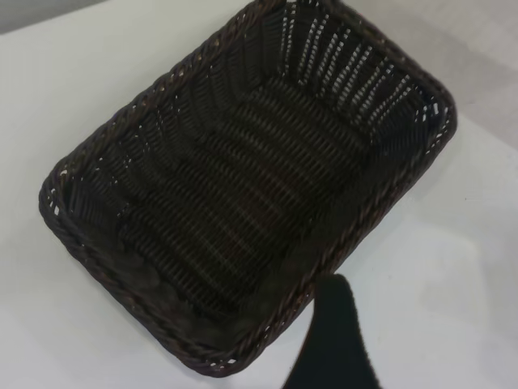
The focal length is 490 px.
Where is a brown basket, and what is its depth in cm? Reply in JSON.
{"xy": [231, 186], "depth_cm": 46.8}
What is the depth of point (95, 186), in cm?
39.1
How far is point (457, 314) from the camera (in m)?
0.46
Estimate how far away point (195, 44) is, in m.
0.55
